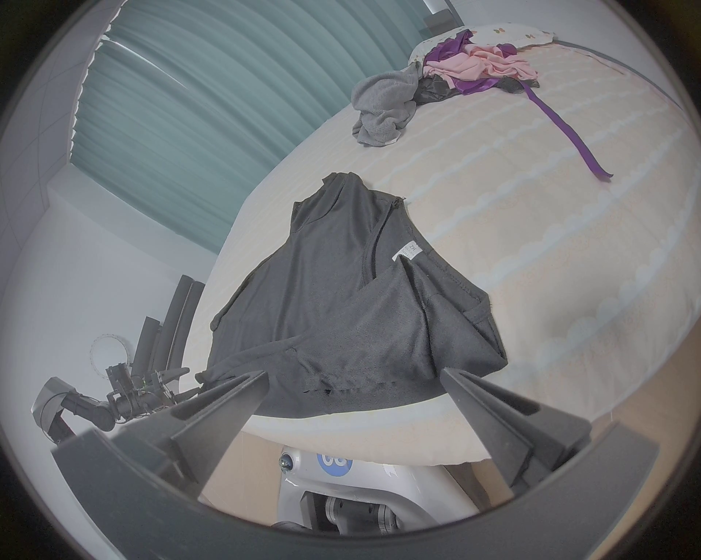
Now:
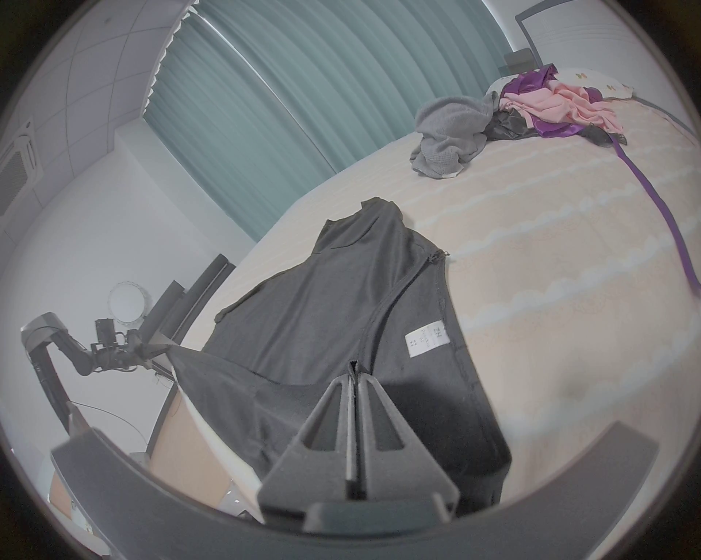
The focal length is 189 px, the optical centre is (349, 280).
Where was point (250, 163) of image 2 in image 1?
[189, 174]
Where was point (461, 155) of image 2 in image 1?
[397, 123]
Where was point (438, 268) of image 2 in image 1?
[400, 210]
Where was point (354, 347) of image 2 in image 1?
[359, 279]
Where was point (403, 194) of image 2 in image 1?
[356, 165]
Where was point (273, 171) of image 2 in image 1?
[214, 176]
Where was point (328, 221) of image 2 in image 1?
[295, 203]
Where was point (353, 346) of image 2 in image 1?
[357, 279]
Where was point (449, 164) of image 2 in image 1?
[389, 133]
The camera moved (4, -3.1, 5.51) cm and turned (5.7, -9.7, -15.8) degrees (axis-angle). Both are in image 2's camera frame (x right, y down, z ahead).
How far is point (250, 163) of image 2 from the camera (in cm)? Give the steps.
Same point in image 1: (189, 174)
Lens distortion: too large to triangulate
Depth: about 170.6 cm
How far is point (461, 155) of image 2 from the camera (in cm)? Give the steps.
Same point in image 1: (397, 123)
Lens distortion: too large to triangulate
Depth: about 27.0 cm
